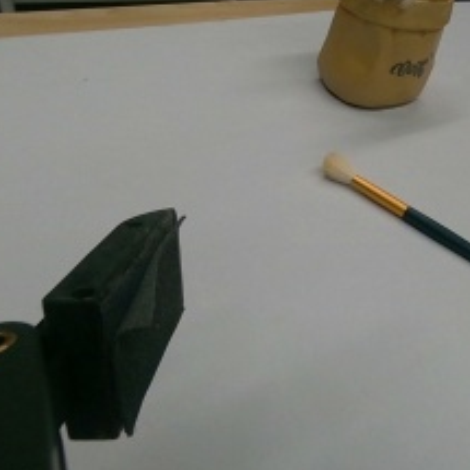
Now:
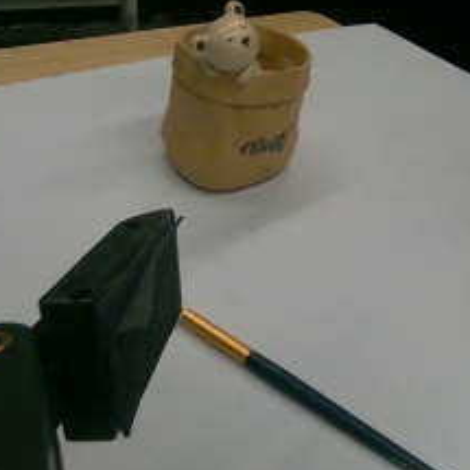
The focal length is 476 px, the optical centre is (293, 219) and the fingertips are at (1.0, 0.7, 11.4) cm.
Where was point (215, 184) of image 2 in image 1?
[363, 101]
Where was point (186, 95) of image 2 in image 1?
[351, 21]
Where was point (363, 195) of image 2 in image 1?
out of view
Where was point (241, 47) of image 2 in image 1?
out of view
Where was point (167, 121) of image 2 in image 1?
[324, 50]
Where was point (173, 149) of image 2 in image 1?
[329, 73]
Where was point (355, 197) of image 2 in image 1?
out of view
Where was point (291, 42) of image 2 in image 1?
out of view
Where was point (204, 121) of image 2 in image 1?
[364, 43]
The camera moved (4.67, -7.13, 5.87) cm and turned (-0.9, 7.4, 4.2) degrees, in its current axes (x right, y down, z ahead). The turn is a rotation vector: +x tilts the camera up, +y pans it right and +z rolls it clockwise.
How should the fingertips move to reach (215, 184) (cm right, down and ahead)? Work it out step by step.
Same point in image 1: (363, 101)
Lens distortion: small
Corrected for the turn = (363, 101) rotated by (0.9, -7.4, -4.2) degrees = (292, 92)
Shift in y = 92 - 184 = -92 px
Pixels from centre = 92 - 219 = -127 px
Depth = (focal length · move down - pixels from centre · move ahead) / shift = (476 · (-7.13) - (-127) · 5.87) / (-92) = (-3393.88 - (-745.49)) / (-92) = -2648.39 / (-92) = 28.8 cm
Right of the camera = (x - centre x) · depth / focal length = (215 - 293) · 28.8 / 476 = -4.7 cm
Down from the camera = (y - centre y) · depth / focal length = (184 - 219) · 28.8 / 476 = -2.1 cm
Offset = (right, down, depth) - fingertips = (-4.7, -2.1, 28.8) - (1.0, 0.7, 11.4) = (-5.7, -2.8, 17.4) cm
Between the fingers? no
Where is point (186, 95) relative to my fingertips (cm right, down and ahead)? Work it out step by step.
Same point in image 1: (351, 21)
Lens distortion: small
Corrected for the turn = (351, 21) rotated by (0.9, -7.4, -4.2) degrees = (275, 12)
Shift in x = 275 - 186 = 89 px
Pixels from centre = 275 - 293 = -18 px
Depth = (focal length · move right - pixels from centre · move ahead) / shift = (476 · 4.67 - (-18) · 5.87) / 89 = (2222.92 - (-105.66)) / 89 = 2328.58 / 89 = 26.2 cm
Right of the camera = (x - centre x) · depth / focal length = (186 - 293) · 26.2 / 476 = -5.9 cm
Down from the camera = (y - centre y) · depth / focal length = (95 - 219) · 26.2 / 476 = -6.8 cm
Offset = (right, down, depth) - fingertips = (-5.9, -6.8, 26.2) - (1.0, 0.7, 11.4) = (-6.9, -7.5, 14.8) cm
Between the fingers? no
